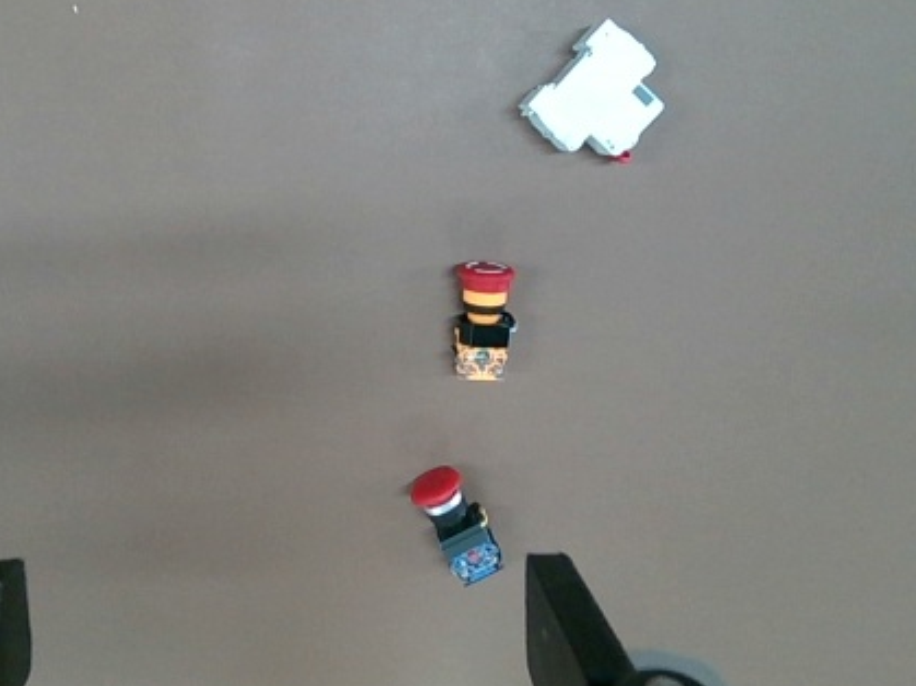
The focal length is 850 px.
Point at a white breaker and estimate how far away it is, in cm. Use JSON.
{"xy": [595, 90], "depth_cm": 53.5}
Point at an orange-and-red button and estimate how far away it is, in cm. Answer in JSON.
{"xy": [486, 320], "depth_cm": 56.7}
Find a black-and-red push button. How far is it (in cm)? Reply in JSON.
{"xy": [453, 525], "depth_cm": 59.4}
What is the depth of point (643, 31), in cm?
56.1
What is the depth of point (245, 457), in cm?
61.4
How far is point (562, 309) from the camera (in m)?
0.592
